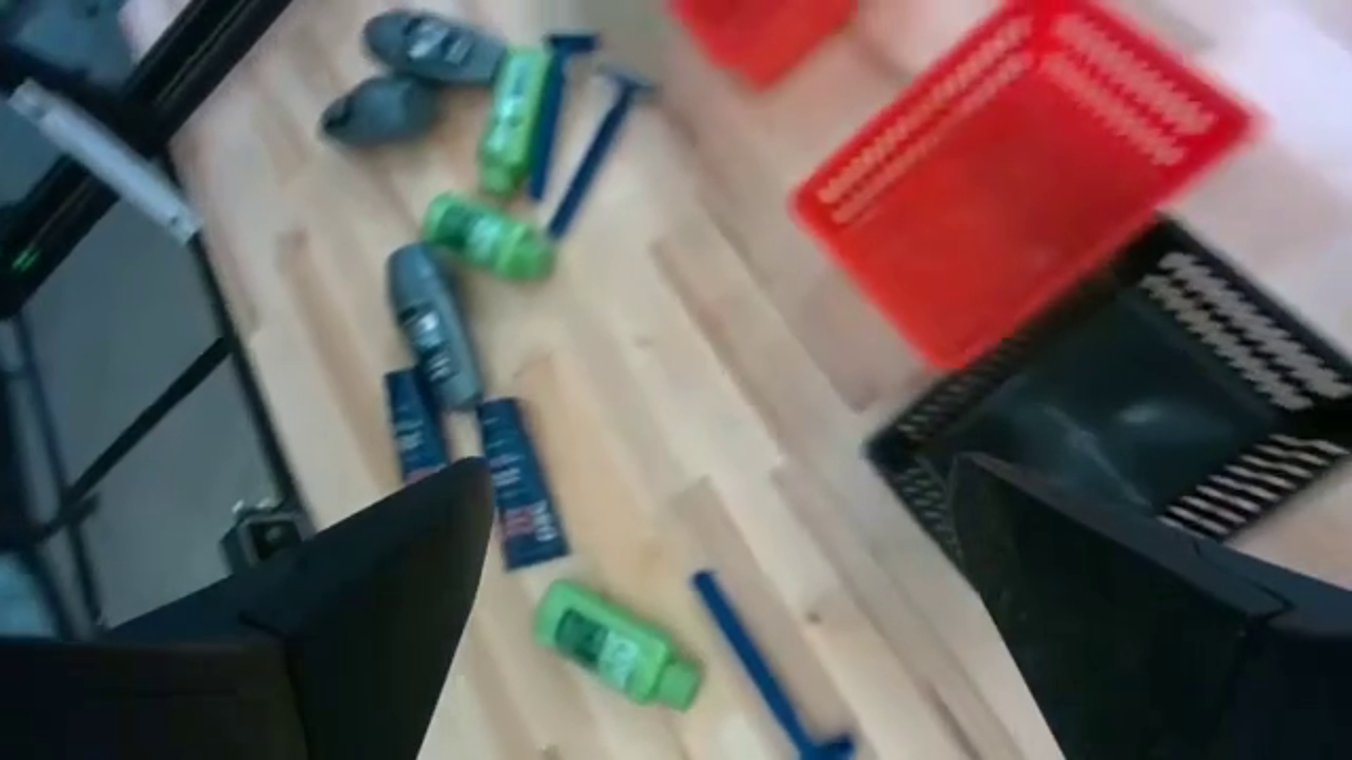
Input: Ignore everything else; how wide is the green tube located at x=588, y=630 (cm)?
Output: roughly 3.7 cm
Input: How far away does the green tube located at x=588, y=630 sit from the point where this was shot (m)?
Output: Around 0.376 m.
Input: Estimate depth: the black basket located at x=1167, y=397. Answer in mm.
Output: 303 mm.
